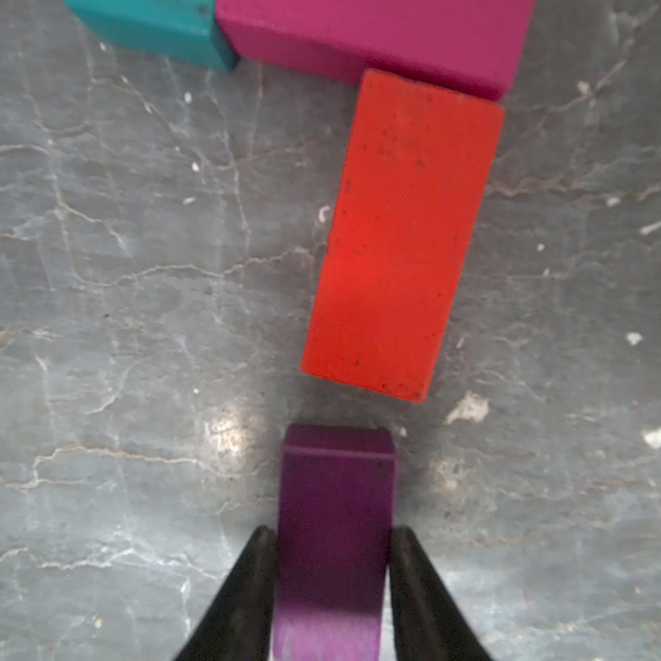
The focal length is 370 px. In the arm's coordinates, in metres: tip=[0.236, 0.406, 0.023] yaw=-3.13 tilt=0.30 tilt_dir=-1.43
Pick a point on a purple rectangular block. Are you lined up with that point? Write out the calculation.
Purple rectangular block: at (334, 486)
Going straight down, the gripper lands at: (343, 542)
Error right in the image ≈ -0.003 m
Error up in the image ≈ 0.018 m
Image right, in the arm's axes = (cos(yaw), sin(yaw)) = (cos(-3.13), sin(-3.13)) = (-1.000, -0.012)
Image up, in the arm's axes = (-sin(yaw), cos(yaw)) = (0.012, -1.000)
Move = error right · image right + error up · image up = -0.003 · (-1.000, -0.012) + 0.018 · (0.012, -1.000) = (0.003, -0.018) m
New position = tip + move = (0.236, 0.406) + (0.003, -0.018) = (0.239, 0.388) m
Distance to move = √(0.003² + (-0.018)²) = 0.018 m
Lined up (within 0.02 m)? 0.018 < 0.02, so yes
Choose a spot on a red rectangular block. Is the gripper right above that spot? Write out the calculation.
Red rectangular block: at (400, 234)
Going straight down, the gripper lands at: (343, 542)
Error right in the image ≈ 0.011 m
Error up in the image ≈ 0.072 m
Image right, in the arm's axes = (cos(yaw), sin(yaw)) = (cos(-3.13), sin(-3.13)) = (-1.000, -0.012)
Image up, in the arm's axes = (-sin(yaw), cos(yaw)) = (0.012, -1.000)
Move = error right · image right + error up · image up = 0.011 · (-1.000, -0.012) + 0.072 · (0.012, -1.000) = (-0.010, -0.072) m
New position = tip + move = (0.236, 0.406) + (-0.010, -0.072) = (0.226, 0.334) m
Distance to move = √((-0.010)² + (-0.072)²) = 0.073 m
Lined up (within 0.02 m)? 0.073 ≥ 0.02, so no
